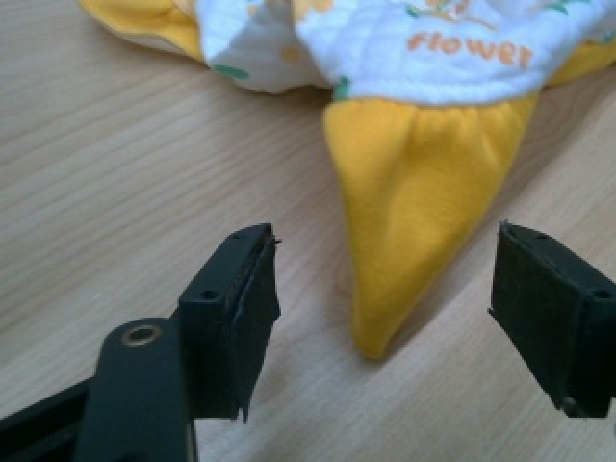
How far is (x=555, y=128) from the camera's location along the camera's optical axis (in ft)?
0.60

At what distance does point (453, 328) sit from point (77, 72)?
0.20 m

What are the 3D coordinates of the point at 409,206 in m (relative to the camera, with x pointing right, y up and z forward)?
(0.030, 0.007, 0.121)

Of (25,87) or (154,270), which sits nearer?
(154,270)

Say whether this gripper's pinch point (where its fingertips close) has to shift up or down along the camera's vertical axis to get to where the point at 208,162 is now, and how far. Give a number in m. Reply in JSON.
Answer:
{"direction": "up", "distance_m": 0.035}

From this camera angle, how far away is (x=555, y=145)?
0.18m

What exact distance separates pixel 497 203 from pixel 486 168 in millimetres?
47

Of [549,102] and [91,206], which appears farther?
[549,102]

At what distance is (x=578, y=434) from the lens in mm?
119

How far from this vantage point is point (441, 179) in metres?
0.12

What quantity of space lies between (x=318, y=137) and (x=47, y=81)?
4.88 inches

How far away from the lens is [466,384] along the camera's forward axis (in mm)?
127

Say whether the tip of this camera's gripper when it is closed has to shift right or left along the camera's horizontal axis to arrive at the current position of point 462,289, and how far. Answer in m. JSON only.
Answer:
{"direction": "right", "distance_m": 0.036}

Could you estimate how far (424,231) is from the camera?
0.12m

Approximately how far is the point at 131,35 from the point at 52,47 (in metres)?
0.04

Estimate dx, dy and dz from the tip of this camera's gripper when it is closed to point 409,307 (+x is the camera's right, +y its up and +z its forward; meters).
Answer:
(0.011, -0.015, 0.012)

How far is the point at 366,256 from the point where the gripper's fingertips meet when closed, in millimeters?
7

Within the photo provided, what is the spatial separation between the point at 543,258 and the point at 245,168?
0.12m

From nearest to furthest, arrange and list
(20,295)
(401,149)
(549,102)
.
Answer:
(401,149)
(20,295)
(549,102)

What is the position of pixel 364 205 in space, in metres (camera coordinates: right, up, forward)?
(0.016, 0.007, 0.117)

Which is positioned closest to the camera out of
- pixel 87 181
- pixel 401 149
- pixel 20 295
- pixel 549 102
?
pixel 401 149

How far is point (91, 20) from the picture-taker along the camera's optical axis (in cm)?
21.7

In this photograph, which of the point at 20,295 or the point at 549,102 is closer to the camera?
the point at 20,295

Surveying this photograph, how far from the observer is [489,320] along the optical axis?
13.8 centimetres

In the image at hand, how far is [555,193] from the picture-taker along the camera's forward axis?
0.539ft

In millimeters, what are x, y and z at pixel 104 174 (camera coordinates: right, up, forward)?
(-78, 22, 169)
